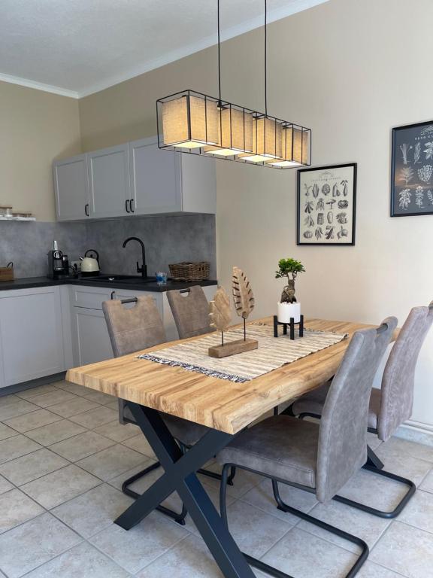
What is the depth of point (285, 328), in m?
2.348
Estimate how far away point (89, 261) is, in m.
4.410
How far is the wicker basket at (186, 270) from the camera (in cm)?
369.5
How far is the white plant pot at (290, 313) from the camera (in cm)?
234.4
